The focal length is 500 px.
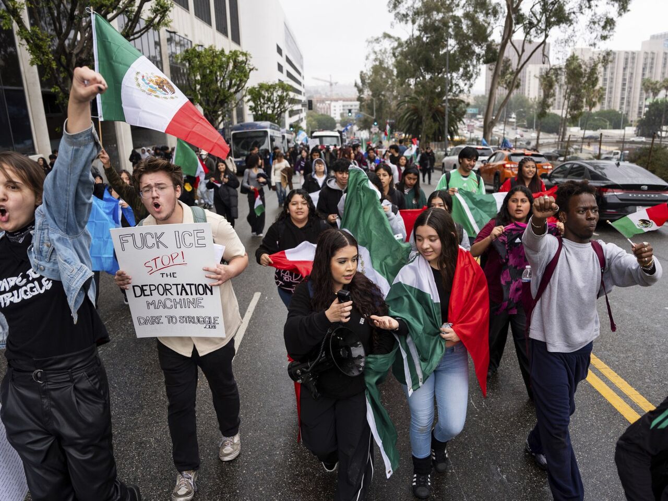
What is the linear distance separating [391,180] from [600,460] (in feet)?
14.0

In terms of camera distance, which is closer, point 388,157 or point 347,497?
point 347,497

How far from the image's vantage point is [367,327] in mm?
2801

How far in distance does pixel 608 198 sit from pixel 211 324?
1095 cm

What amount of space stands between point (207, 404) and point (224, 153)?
210 centimetres

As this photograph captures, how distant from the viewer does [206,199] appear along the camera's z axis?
15016 mm

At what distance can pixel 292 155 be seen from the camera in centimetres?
3088

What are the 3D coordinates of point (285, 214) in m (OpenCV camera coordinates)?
(-0.44, -0.33, 4.54)

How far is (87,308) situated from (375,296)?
1492 mm

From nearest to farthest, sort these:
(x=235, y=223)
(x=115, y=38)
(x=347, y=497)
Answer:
(x=347, y=497) → (x=115, y=38) → (x=235, y=223)

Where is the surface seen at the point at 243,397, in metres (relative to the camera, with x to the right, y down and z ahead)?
(-0.78, 1.27, 4.28)

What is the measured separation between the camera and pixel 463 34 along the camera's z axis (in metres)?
34.0

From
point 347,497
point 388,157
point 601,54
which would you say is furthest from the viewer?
point 601,54

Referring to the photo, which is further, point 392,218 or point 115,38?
point 392,218

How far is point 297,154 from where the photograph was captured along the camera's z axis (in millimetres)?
31578

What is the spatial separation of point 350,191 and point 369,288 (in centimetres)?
197

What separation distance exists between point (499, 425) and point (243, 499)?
77.3 inches

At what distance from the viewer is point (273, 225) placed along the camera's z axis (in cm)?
450

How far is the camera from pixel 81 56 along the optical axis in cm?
1312

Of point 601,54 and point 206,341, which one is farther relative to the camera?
point 601,54

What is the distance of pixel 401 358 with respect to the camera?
118 inches

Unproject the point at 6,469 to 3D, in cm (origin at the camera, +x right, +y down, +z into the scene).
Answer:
(-163, 109, 247)

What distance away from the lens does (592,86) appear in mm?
37406
